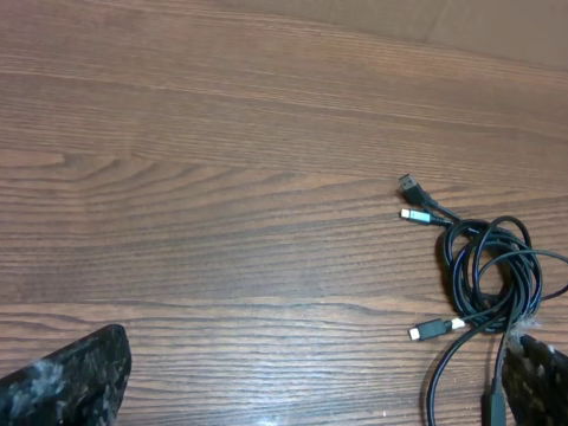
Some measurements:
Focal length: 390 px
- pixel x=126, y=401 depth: 9 inches
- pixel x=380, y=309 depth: 12 inches
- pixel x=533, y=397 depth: 3 inches
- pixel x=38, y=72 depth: 14 inches
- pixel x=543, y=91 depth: 21 inches
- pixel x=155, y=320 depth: 10 inches
